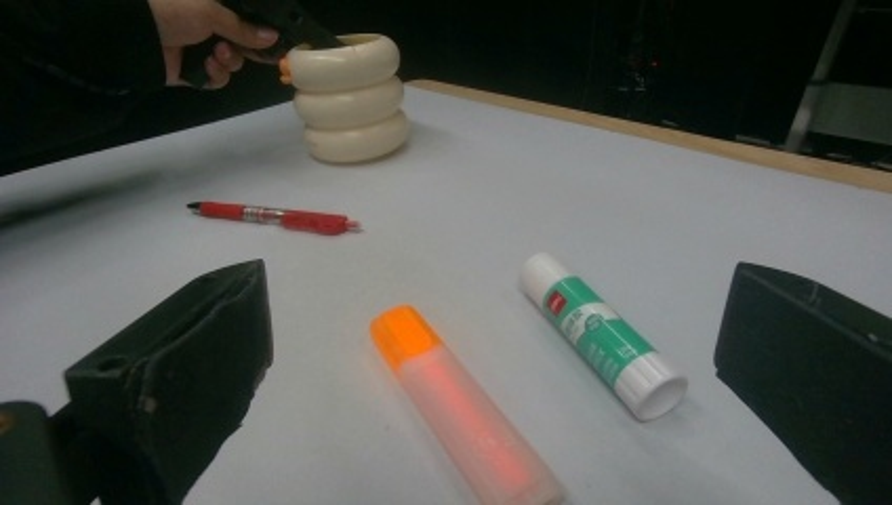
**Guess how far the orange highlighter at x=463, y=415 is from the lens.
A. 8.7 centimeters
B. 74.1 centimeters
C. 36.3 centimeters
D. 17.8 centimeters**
D

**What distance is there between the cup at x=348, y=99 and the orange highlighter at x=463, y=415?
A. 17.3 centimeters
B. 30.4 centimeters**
B

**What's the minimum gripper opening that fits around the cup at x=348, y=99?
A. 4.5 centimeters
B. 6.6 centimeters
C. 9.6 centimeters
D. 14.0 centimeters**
C

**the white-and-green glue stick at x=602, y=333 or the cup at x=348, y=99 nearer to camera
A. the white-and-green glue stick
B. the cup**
A

